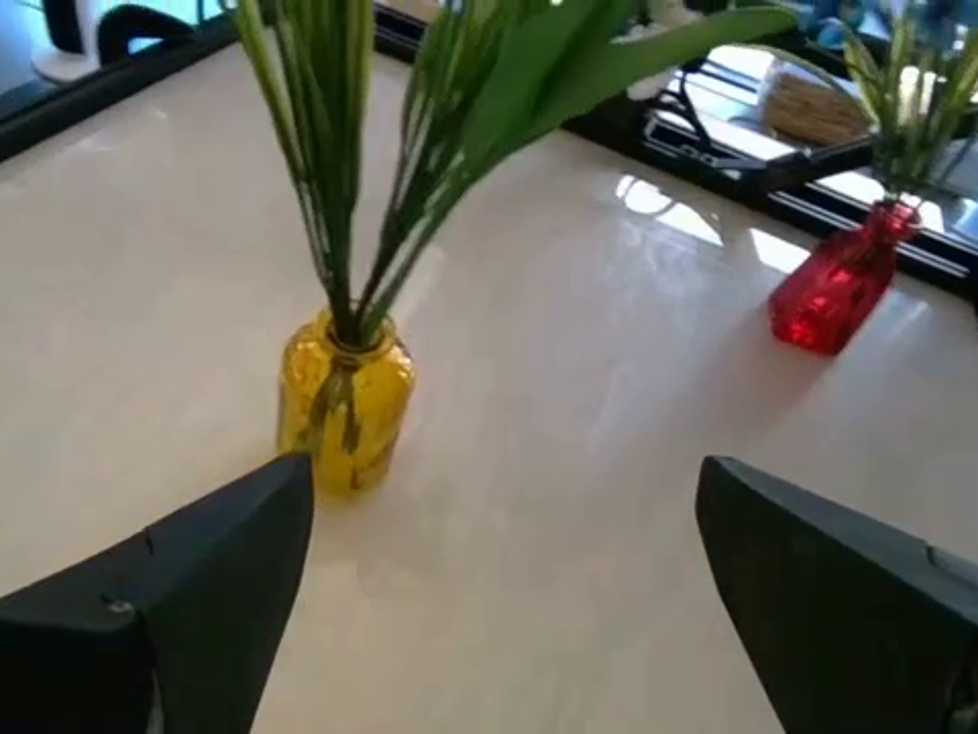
Measured across, the red vase @ (830, 296) comes to 5.8cm.
In this image, the depth of the yellow vase @ (347, 408) is roughly 30.0cm.
At full length, the red vase @ (830, 296) measures close to 12.7cm.
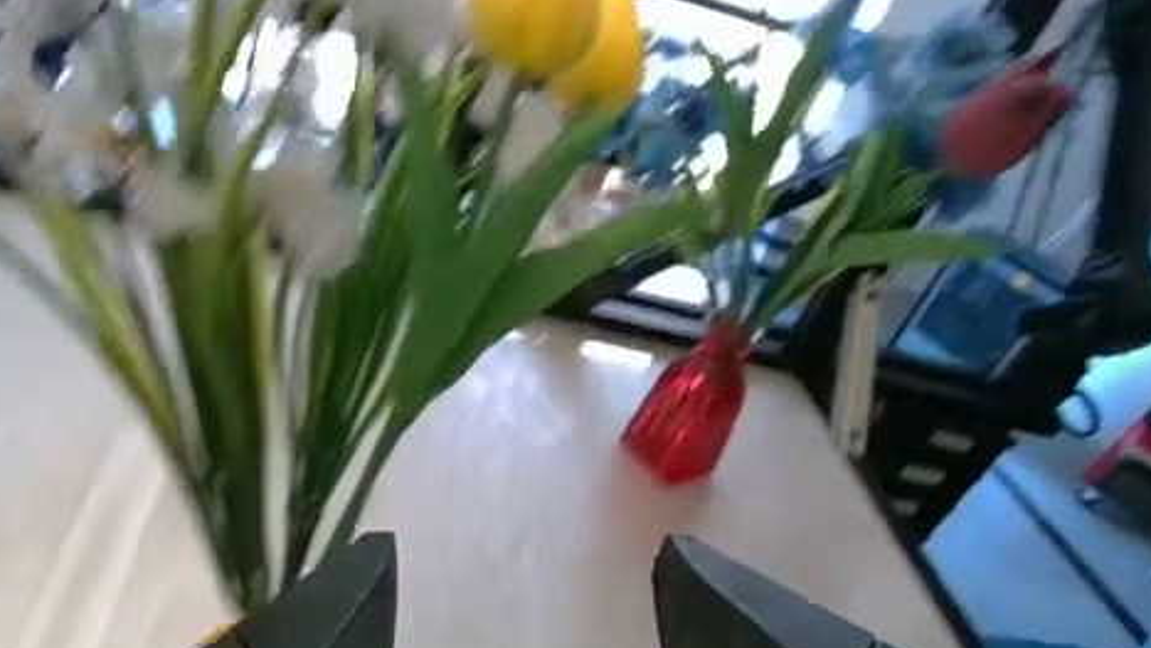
In this image, the depth of the red vase @ (686, 415) is roughly 54.3cm.
